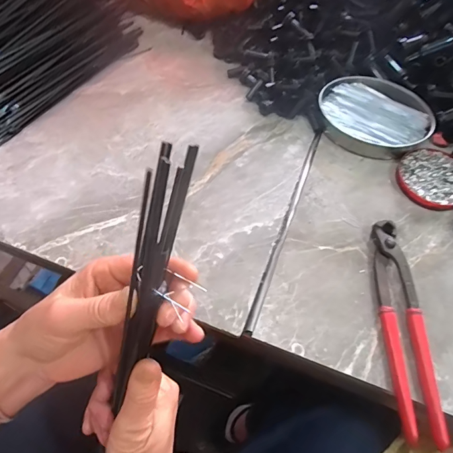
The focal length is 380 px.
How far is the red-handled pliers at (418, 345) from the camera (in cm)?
36.0
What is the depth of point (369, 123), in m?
0.468
